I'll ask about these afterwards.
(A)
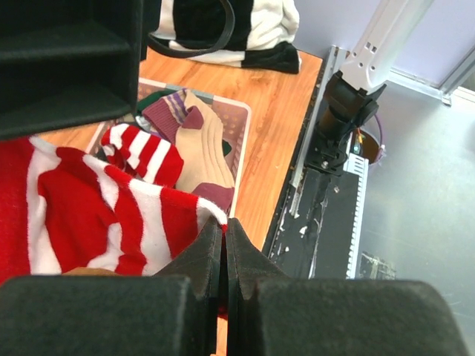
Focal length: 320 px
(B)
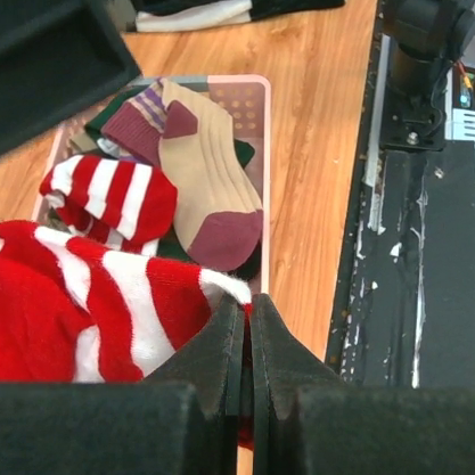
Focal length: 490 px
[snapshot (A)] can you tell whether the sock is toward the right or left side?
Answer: left
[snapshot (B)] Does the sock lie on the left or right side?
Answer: left
